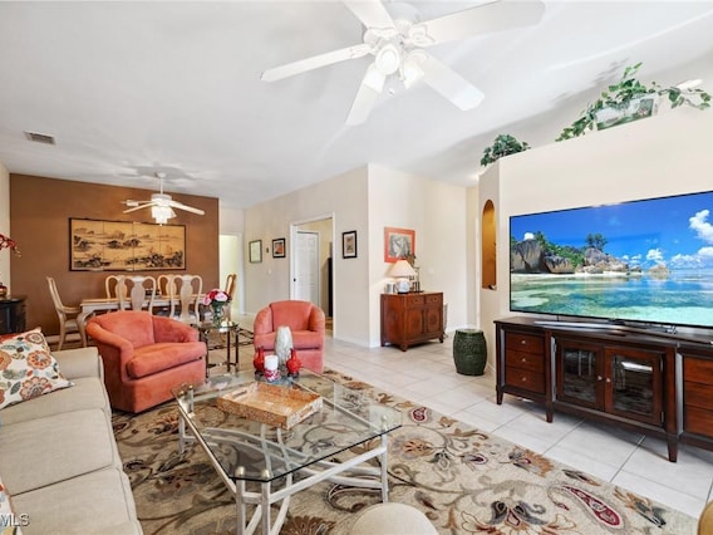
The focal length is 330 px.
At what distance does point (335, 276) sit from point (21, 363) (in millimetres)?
4107

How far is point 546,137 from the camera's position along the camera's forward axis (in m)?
4.00

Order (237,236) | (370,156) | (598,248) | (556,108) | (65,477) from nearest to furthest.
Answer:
(65,477), (598,248), (556,108), (370,156), (237,236)

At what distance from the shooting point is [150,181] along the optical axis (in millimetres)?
5550

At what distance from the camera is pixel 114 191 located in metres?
5.70

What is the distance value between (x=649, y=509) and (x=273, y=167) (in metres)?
5.02

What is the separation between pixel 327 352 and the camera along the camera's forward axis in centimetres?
470

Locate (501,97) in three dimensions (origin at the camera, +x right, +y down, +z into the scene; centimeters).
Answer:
(129, -152, 302)

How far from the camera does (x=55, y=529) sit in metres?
0.91

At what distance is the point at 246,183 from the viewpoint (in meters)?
5.84

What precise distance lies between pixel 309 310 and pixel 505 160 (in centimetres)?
261

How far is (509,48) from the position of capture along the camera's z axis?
2.34m

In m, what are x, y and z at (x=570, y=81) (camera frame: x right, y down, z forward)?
(1.76, -1.54, 2.82)

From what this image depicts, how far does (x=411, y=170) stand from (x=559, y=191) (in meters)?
2.61

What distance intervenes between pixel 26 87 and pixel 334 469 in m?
3.74

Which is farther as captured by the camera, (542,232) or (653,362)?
(542,232)

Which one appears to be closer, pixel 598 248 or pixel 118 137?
pixel 598 248

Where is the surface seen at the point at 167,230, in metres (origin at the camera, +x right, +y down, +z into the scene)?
(-3.64, -0.71, 6.24)

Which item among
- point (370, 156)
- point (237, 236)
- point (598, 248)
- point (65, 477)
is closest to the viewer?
point (65, 477)

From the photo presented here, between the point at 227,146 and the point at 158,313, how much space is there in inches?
120

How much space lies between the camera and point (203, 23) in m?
2.01

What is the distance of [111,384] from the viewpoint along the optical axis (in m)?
2.59

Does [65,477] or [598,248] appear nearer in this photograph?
[65,477]
